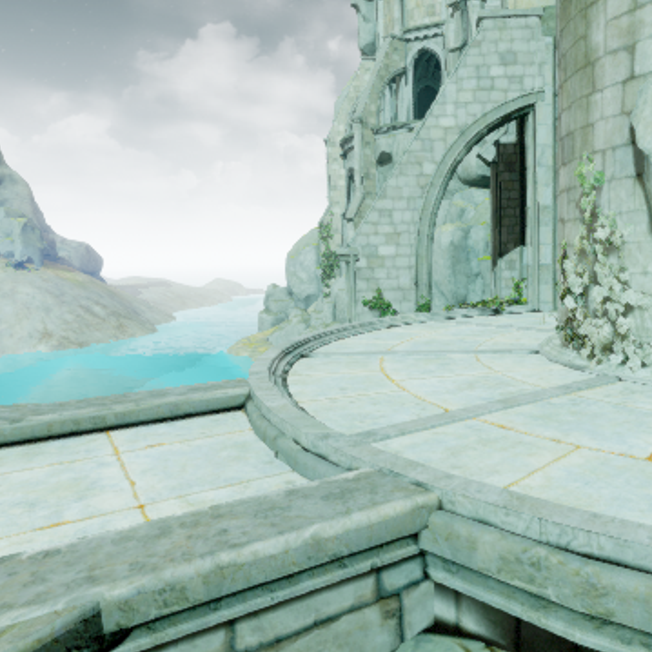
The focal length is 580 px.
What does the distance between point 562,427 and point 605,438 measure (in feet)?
1.41

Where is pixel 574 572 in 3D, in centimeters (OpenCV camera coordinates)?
(119, 117, 265)

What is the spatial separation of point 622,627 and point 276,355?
632cm

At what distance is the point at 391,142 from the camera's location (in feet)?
119

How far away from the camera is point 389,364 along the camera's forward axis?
8.34 meters

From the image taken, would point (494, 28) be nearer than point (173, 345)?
Yes

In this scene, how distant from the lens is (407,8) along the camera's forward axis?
39.0 m

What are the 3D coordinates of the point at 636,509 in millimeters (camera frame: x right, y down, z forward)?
(1858, 1096, 3254)

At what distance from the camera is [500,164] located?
59.2ft

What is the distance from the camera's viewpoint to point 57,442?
580 cm

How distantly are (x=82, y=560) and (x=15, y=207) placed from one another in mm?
68670

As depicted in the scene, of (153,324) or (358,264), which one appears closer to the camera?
(358,264)

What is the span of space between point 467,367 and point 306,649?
5.15m

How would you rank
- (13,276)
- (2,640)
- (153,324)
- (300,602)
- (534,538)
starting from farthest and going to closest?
(153,324), (13,276), (300,602), (534,538), (2,640)

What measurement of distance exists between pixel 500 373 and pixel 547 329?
4.27 m

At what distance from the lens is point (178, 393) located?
21.3 ft

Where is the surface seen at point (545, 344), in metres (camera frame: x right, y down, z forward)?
(3.58, 0.29, 8.97)

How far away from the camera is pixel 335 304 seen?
35.7m

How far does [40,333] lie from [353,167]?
91.1ft

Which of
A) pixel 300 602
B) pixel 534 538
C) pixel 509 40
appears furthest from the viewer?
pixel 509 40

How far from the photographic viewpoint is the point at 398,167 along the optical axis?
14.9m

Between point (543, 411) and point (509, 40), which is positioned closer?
point (543, 411)

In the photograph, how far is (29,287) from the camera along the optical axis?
52.6m
